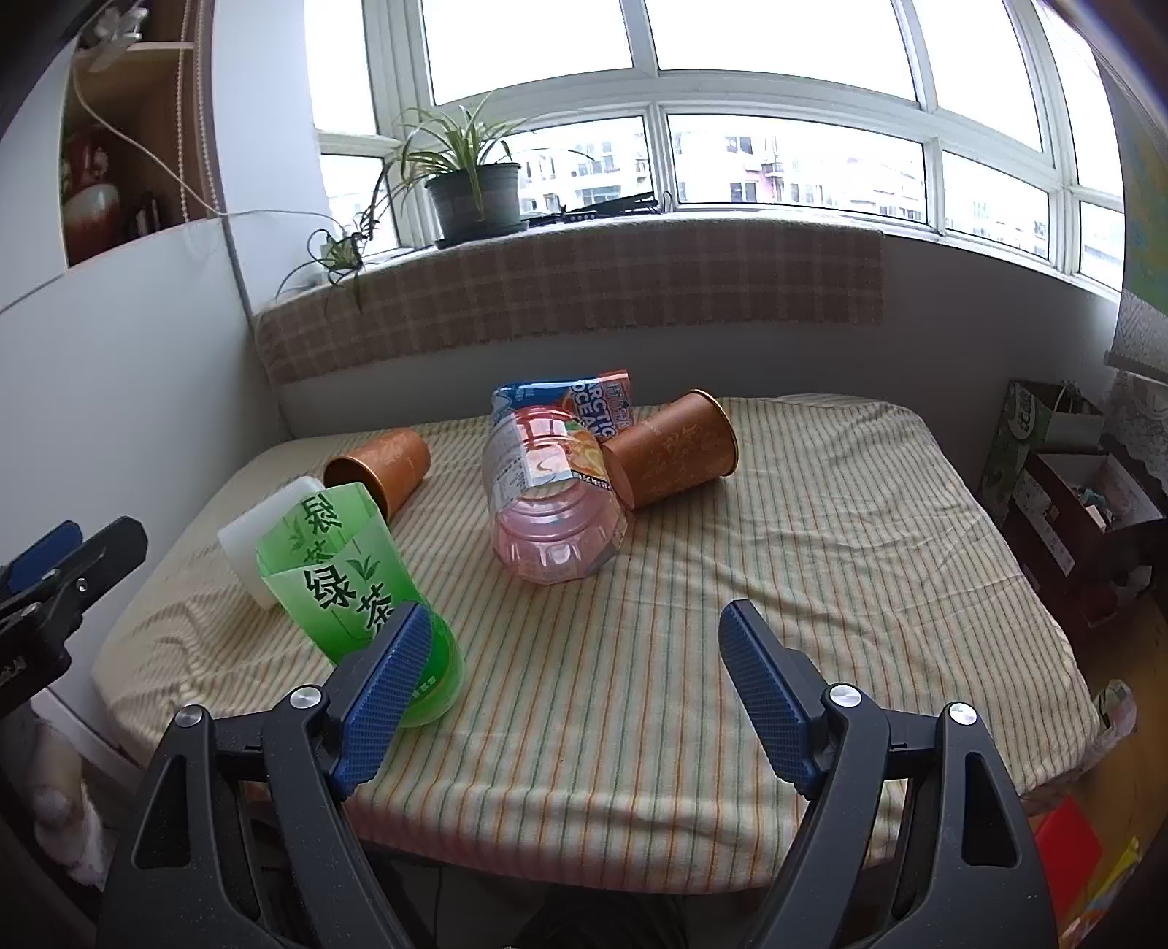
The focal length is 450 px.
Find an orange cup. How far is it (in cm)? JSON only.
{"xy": [687, 446], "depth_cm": 29.7}
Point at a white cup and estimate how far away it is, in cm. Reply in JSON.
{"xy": [241, 535], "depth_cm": 25.4}
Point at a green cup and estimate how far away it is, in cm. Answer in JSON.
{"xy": [330, 561], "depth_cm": 13.8}
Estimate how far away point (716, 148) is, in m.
0.929
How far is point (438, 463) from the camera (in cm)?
42.5
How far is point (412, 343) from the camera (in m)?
0.560
